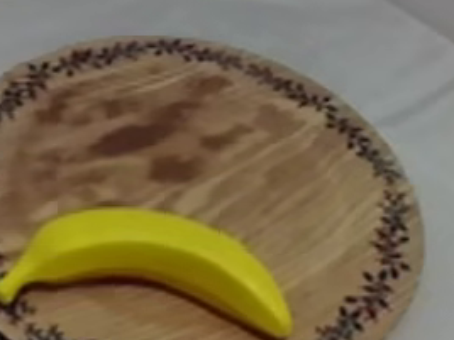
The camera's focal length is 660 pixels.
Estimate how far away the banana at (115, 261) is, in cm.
33.4
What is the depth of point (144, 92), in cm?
45.1
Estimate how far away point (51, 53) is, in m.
0.443
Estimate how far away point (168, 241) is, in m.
0.328
